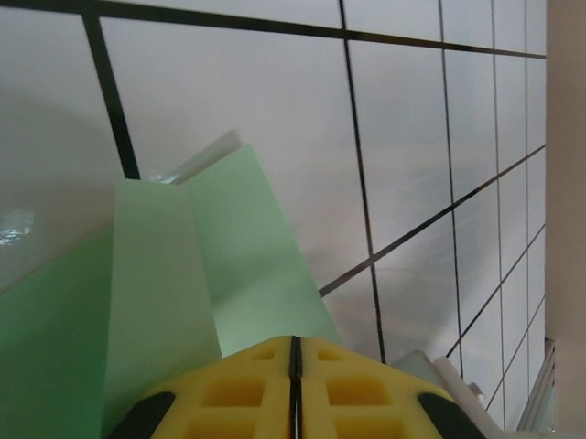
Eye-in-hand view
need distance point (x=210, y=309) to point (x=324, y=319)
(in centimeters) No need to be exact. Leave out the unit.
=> 8
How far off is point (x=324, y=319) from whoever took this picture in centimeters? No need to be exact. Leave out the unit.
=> 15
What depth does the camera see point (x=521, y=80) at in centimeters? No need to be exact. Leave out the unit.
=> 35
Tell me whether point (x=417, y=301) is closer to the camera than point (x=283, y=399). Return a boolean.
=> False
